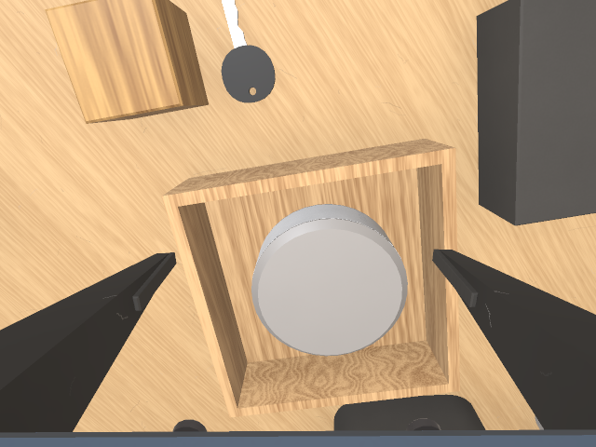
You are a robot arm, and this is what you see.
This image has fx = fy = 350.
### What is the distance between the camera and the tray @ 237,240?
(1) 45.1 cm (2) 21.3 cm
2

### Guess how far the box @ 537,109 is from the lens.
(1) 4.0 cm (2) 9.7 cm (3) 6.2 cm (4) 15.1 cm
4

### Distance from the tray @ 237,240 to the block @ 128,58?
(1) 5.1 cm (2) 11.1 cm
2

